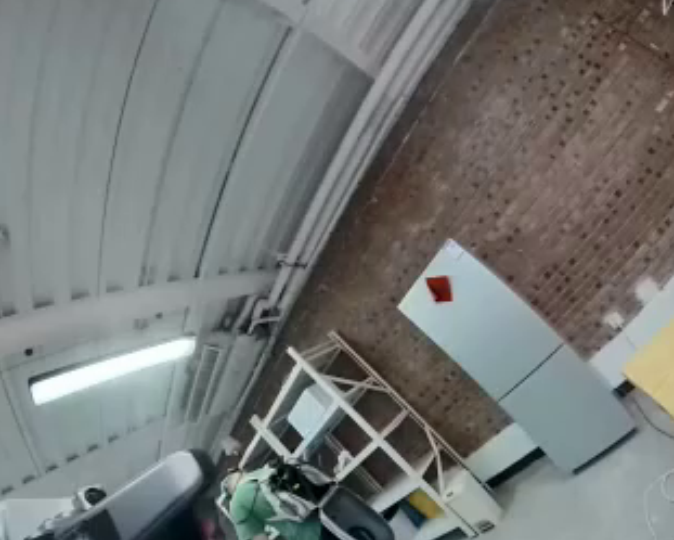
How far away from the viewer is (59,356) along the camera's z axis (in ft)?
5.92

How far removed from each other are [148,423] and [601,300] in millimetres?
4271

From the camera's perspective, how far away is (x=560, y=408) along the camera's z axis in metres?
1.52

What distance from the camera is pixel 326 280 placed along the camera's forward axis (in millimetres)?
3061

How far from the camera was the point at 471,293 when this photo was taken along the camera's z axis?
180.1 centimetres

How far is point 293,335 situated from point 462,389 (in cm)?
173.6

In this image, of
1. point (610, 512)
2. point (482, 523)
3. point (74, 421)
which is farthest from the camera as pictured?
point (74, 421)

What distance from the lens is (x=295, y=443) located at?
3124mm

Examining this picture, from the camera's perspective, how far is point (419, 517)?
2.17 m

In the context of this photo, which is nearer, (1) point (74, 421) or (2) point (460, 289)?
(2) point (460, 289)

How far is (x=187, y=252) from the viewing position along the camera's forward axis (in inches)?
91.34

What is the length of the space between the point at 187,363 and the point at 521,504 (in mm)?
3131

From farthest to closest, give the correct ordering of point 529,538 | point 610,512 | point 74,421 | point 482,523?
point 74,421 → point 482,523 → point 529,538 → point 610,512

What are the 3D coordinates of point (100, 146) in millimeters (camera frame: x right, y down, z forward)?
(-1121, -682, 1466)

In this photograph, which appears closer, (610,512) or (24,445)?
(610,512)

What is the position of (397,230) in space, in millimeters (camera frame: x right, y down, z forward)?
(472, -314, 2668)

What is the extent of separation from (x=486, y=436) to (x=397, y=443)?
2.763 ft

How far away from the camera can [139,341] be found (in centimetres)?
238.5

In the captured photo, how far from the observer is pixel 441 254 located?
6.195 ft

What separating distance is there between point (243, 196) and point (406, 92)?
4.542 feet

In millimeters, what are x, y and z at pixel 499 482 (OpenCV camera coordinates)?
(1405, 1658, 2178)

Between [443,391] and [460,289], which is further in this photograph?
[443,391]

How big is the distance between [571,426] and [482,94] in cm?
221.9
